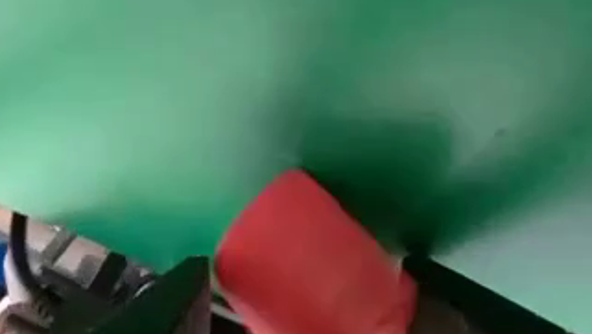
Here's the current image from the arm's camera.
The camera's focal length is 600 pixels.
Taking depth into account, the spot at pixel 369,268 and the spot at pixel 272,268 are 1.6 centimeters apart.
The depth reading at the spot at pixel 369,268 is 9.9 centimeters.
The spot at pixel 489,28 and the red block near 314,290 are 4.8 centimeters apart.
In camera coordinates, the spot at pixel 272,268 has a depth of 10.1 centimeters.
